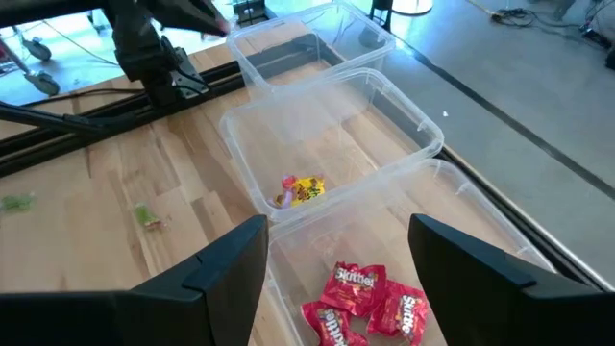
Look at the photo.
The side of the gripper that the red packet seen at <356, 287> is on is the right.
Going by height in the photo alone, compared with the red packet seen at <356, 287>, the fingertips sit higher.
